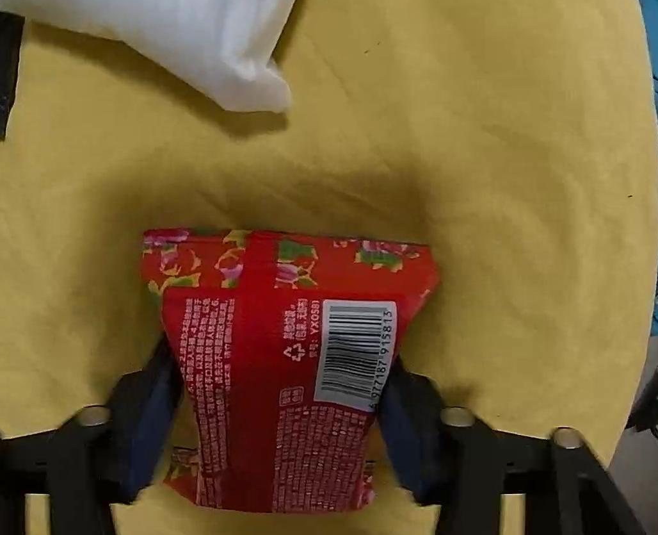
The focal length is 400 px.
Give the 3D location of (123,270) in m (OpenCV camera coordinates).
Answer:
(-0.115, 0.003, 0.201)

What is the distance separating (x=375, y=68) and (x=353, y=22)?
2.5cm

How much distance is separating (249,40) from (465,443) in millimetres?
142

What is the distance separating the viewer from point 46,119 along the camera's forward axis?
17.6cm

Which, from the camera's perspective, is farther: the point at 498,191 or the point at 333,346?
the point at 498,191

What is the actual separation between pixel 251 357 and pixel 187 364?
17 mm

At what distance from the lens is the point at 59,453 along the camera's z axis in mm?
58

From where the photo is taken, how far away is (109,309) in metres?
0.208

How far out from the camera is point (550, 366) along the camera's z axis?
20.0cm

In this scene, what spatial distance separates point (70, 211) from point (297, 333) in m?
0.175

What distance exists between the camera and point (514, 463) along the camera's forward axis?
0.231 ft

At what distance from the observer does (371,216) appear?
18.5 centimetres

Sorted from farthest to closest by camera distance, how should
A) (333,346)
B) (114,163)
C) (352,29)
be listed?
(114,163) → (352,29) → (333,346)

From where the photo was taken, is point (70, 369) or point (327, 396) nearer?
point (327, 396)

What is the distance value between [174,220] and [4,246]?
13.6cm

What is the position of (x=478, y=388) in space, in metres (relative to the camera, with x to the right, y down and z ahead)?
(0.085, 0.068, 0.203)

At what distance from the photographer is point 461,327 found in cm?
19.5

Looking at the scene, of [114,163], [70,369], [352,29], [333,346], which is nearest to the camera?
[333,346]

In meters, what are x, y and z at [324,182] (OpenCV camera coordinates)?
(-0.002, -0.040, 0.182)

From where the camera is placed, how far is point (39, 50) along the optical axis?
0.537ft

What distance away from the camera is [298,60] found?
165 millimetres

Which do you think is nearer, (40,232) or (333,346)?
(333,346)

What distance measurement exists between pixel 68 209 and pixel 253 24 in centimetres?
15.2
